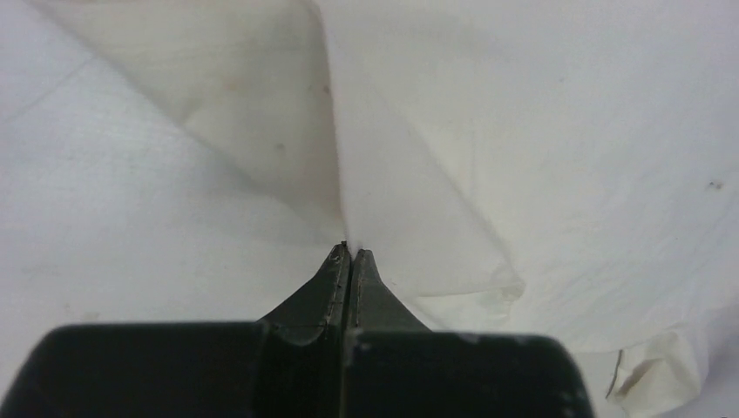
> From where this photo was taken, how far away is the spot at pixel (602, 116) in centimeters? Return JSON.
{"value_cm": 22.6}
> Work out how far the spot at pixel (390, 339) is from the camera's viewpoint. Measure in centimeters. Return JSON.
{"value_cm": 3.3}
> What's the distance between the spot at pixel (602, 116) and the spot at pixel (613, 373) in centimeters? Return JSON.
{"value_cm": 28.7}
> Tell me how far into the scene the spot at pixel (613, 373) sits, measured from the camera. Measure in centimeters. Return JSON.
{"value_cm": 37.6}
